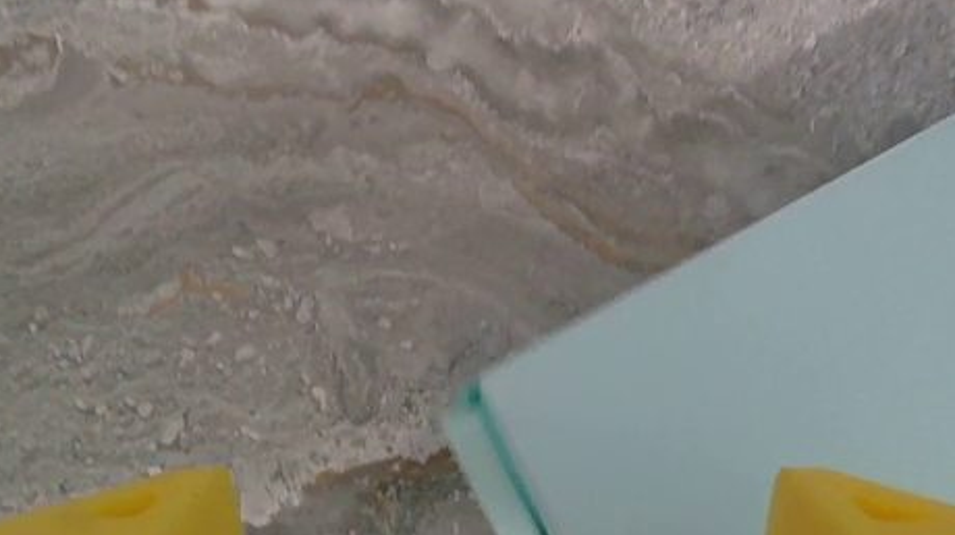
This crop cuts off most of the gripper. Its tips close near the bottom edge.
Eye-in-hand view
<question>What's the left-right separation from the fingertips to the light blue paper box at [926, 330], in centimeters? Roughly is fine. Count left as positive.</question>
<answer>-7</answer>
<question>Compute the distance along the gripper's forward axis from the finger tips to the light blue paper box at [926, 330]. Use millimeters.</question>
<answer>47</answer>
